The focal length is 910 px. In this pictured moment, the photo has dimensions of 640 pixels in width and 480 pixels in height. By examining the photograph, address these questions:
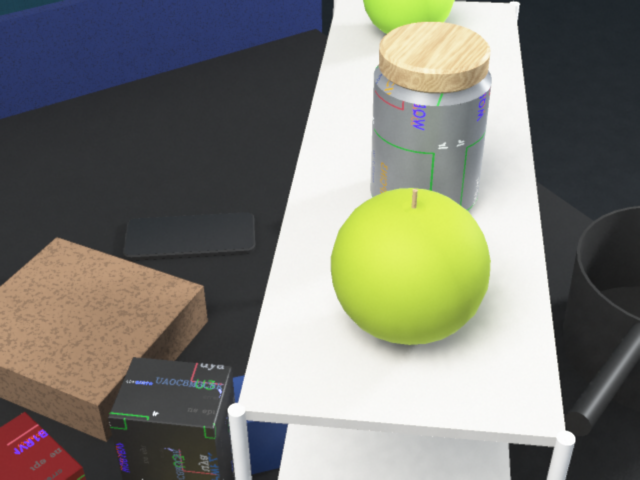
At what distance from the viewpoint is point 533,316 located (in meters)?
0.493

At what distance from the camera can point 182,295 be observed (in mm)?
960

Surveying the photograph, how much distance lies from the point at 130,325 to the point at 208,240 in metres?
0.209

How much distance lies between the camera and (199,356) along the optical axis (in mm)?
964

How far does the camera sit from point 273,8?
1.510m

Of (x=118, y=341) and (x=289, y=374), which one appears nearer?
(x=289, y=374)

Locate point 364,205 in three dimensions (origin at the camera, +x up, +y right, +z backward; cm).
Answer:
(1.7, 2.2, -45.8)

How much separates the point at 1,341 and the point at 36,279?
0.095 meters

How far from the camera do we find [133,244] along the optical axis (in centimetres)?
110.1

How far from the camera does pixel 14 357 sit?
0.891 m

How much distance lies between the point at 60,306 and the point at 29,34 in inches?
20.94

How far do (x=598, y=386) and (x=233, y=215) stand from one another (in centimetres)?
54.6

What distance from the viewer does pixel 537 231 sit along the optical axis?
1.807ft

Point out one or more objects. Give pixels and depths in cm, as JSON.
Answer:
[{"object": "box", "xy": [88, 330], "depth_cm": 92.0}]

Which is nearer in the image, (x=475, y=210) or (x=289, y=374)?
(x=289, y=374)

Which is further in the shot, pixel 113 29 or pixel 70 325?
pixel 113 29

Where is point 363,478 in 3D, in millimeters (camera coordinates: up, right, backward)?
(-163, 30, -621)

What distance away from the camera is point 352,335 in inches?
18.99
